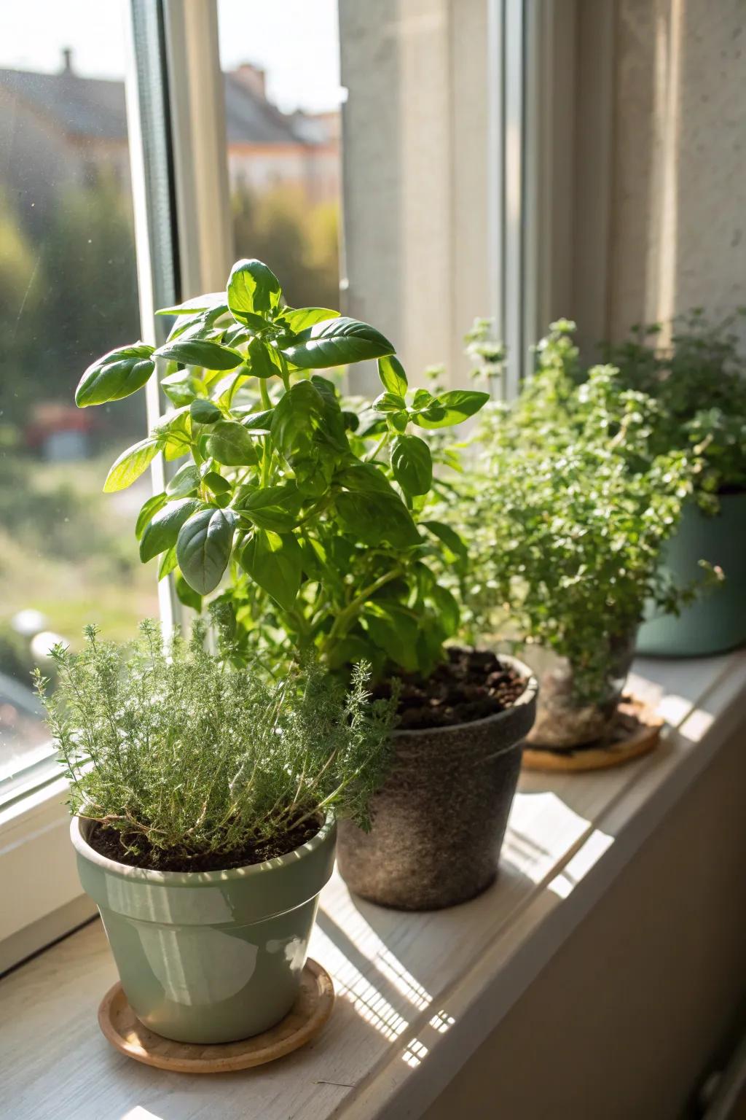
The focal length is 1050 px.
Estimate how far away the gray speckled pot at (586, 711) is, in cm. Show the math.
Edge pixels: (636, 631), (528, 746)
Physical size ~ 18.7 cm
Apparent size = sqrt((636 - 528)**2 + (746 - 631)**2) = 158 px
Distance = focal length * physical size / apparent size = 1050 * 18.7 / 158 = 124.3 cm
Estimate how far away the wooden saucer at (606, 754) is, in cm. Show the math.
Edge pixels: (527, 771), (650, 707)
Physical size ~ 16.6 cm
Apparent size = sqrt((650 - 527)**2 + (771 - 707)**2) = 139 px
Distance = focal length * physical size / apparent size = 1050 * 16.6 / 139 = 125.4 cm
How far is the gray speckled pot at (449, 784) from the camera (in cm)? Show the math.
Edge pixels: (497, 656), (436, 910)
Physical size ~ 22.7 cm
Apparent size = sqrt((497 - 436)**2 + (910 - 656)**2) = 261 px
Distance = focal length * physical size / apparent size = 1050 * 22.7 / 261 = 91.3 cm
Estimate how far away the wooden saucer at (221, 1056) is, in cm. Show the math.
Edge pixels: (102, 1033), (334, 1005)
Physical size ~ 16.9 cm
Apparent size = sqrt((334 - 102)**2 + (1033 - 1005)**2) = 234 px
Distance = focal length * physical size / apparent size = 1050 * 16.9 / 234 = 75.8 cm
